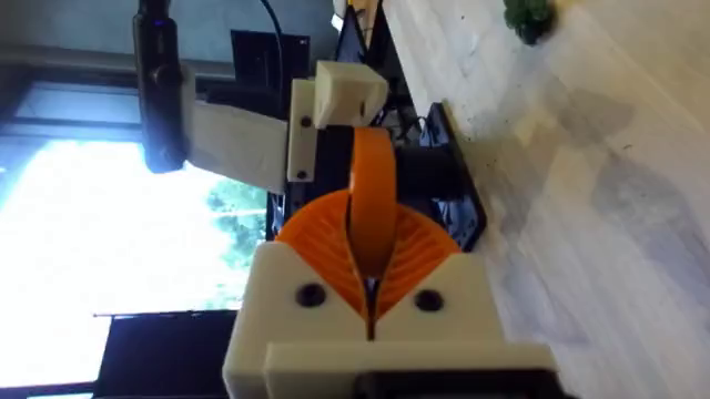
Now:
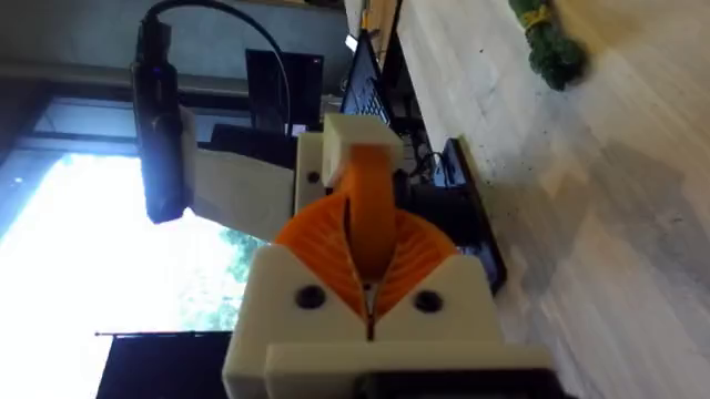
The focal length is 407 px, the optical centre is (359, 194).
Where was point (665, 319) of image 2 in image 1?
[618, 237]
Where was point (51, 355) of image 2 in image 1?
[45, 339]
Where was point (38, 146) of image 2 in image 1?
[19, 133]
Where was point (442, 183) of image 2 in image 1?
[426, 143]
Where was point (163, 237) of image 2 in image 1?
[153, 222]
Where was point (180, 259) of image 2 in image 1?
[171, 244]
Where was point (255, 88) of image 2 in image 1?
[241, 67]
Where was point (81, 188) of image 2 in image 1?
[67, 175]
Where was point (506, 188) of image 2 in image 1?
[486, 144]
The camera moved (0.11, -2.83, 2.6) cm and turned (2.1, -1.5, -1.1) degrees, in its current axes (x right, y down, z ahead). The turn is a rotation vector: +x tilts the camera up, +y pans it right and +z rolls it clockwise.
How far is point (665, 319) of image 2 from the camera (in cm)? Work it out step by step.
Same point in image 1: (618, 237)
Lens distortion: small
With the camera's turn undone = (618, 237) rotated by (-2.1, 1.5, 1.1) degrees = (633, 258)
Shift in y = 258 - 319 = -61 px
Pixels from centre = 258 - 194 = 64 px
Depth = (focal length · move down - pixels from centre · move ahead) / shift = (407 · (-2.83) - 64 · 2.6) / (-61) = (-1151.81 - 166.4) / (-61) = -1318.21 / (-61) = 21.6 cm
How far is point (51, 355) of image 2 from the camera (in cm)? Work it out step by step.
Same point in image 1: (45, 339)
Lens distortion: small
With the camera's turn undone = (45, 339) rotated by (-2.1, 1.5, 1.1) degrees = (55, 347)
Shift in y = 347 - 355 = -8 px, too small to triangulate
Depth by eye ≈ 208.1 cm
